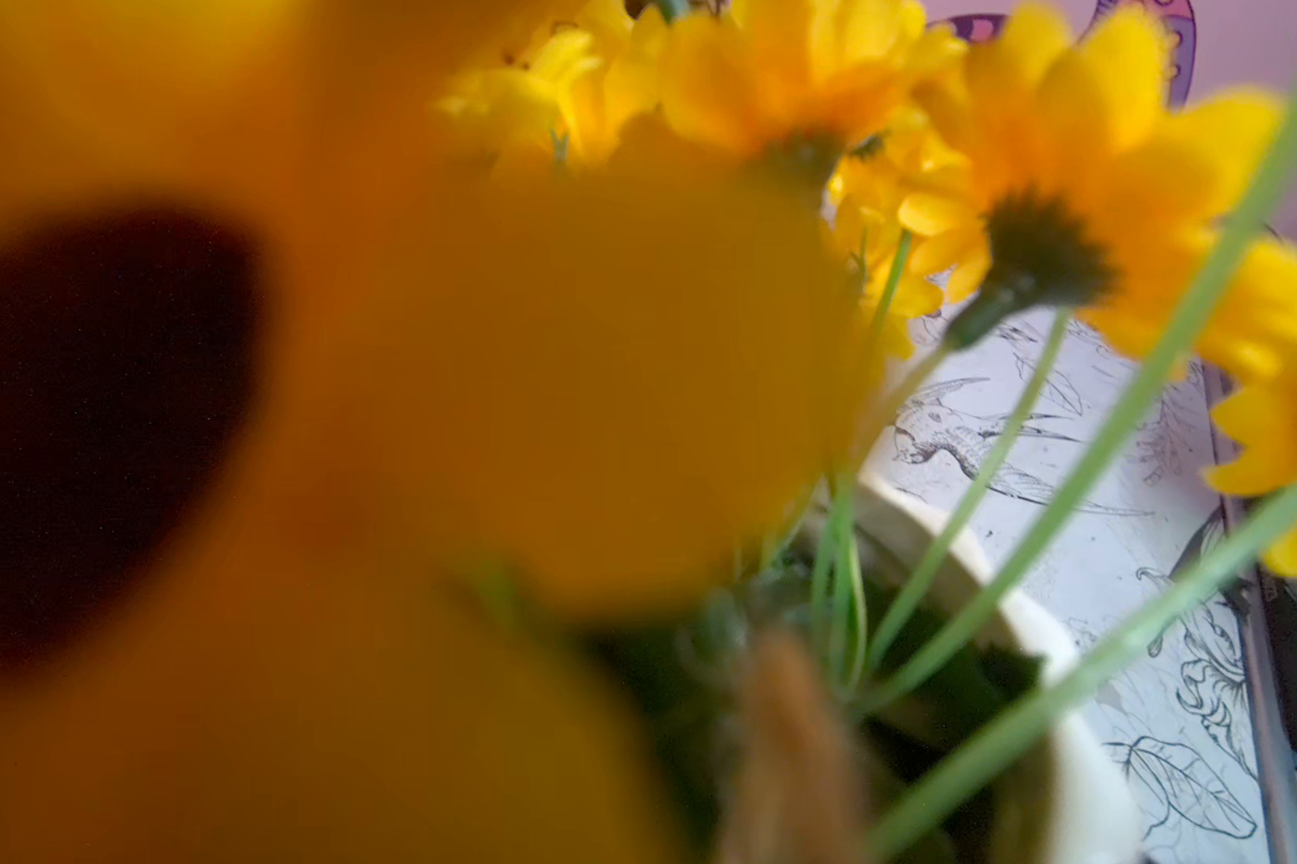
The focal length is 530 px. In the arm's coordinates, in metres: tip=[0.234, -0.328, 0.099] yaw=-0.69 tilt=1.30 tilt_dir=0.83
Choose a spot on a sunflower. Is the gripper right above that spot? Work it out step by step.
Sunflower: at (1120, 227)
Spot straight below the gripper: (629, 850)
Error right in the image: about 0.036 m
Error up in the image: about 0.023 m
Image right, in the arm's axes = (cos(yaw), sin(yaw)) = (cos(-0.69), sin(-0.69)) = (0.771, -0.637)
Image up, in the arm's axes = (-sin(yaw), cos(yaw)) = (0.637, 0.771)
Move = error right * image right + error up * image up = 0.036 * (0.771, -0.637) + 0.023 * (0.637, 0.771) = (0.042, -0.005) m
Goal = tip + move = (0.234, -0.328) + (0.042, -0.005) = (0.276, -0.333) m
Length of the move = sqrt(0.042^2 + (-0.005)^2) = 0.042 m
Lined up (within 0.02 m)? 0.042 >= 0.02, so no
